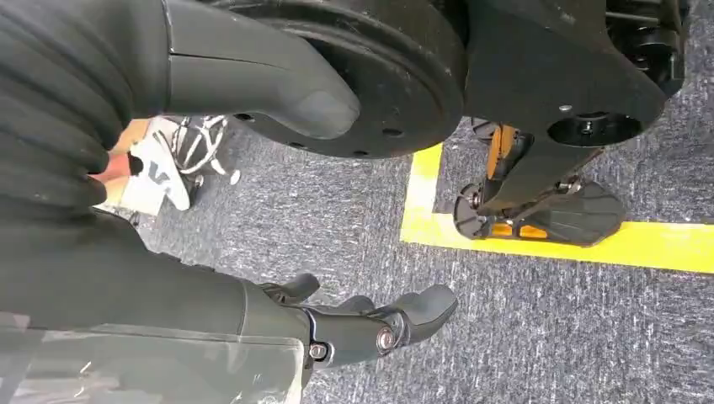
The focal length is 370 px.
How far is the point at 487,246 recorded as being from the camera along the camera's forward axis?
2.127 feet

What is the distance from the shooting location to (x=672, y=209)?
0.52m

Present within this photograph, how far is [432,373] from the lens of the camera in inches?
25.56

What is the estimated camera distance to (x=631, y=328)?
506 millimetres

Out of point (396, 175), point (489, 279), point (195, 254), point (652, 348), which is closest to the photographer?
point (652, 348)

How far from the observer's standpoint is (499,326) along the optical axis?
0.61m

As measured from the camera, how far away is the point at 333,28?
108 millimetres

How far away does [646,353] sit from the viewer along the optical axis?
0.49 meters

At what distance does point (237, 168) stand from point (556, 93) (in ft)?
3.44

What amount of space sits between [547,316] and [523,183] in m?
0.30

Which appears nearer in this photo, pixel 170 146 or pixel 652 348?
pixel 652 348

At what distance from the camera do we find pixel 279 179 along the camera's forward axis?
1.02 meters

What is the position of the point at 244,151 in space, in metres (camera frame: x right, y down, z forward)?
(-0.349, -0.163, 1.123)

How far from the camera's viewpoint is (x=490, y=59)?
0.17m

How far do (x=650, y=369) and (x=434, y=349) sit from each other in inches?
12.26

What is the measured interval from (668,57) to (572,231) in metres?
0.42

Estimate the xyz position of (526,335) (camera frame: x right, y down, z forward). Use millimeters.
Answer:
(270, 209, 578)

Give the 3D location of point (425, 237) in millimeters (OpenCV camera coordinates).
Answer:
(135, 66, 727)

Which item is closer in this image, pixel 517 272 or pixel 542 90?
pixel 542 90

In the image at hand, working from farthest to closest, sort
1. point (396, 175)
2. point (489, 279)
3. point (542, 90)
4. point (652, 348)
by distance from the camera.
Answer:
point (396, 175)
point (489, 279)
point (652, 348)
point (542, 90)

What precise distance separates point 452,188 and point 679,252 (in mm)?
354

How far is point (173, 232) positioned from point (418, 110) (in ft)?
4.25

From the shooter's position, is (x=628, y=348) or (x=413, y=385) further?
(x=413, y=385)
